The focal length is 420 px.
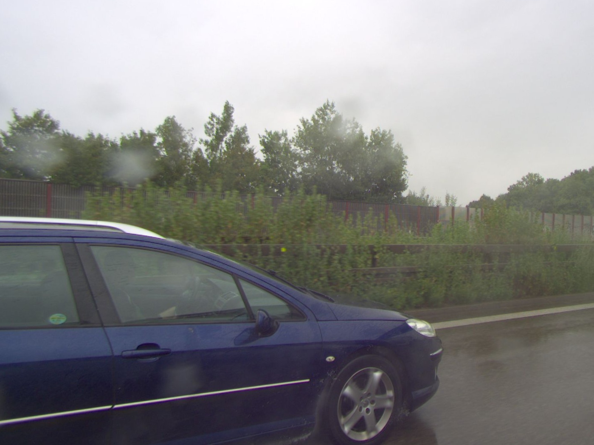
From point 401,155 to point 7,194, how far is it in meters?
28.6

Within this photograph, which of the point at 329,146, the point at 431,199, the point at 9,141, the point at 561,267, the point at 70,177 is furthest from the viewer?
the point at 431,199

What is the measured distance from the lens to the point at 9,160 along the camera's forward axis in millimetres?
24333

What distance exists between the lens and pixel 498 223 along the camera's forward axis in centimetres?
954

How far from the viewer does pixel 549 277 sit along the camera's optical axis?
942 cm

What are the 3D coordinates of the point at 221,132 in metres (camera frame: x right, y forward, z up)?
(-5.68, 32.62, 6.62)

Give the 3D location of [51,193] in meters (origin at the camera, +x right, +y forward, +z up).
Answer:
(-13.46, 24.29, 1.52)

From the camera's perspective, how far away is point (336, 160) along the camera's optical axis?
3627 centimetres

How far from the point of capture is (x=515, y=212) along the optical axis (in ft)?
32.1

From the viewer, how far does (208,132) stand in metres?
33.8

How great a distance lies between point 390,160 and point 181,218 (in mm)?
31268

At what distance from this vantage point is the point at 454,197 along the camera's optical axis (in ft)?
139

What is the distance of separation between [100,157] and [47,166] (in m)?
3.50

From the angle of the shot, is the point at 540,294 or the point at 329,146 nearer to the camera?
the point at 540,294

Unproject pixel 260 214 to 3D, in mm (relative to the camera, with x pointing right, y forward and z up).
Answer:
(-608, 7089, 122)

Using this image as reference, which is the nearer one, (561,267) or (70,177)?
(561,267)

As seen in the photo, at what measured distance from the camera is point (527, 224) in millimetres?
10009

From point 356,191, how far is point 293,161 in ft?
20.2

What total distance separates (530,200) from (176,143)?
24349mm

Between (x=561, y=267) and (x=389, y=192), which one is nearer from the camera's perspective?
(x=561, y=267)

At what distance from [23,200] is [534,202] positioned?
24.7 m

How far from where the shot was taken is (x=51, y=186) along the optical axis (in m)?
24.3

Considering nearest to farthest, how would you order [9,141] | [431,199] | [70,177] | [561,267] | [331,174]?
1. [561,267]
2. [70,177]
3. [9,141]
4. [331,174]
5. [431,199]
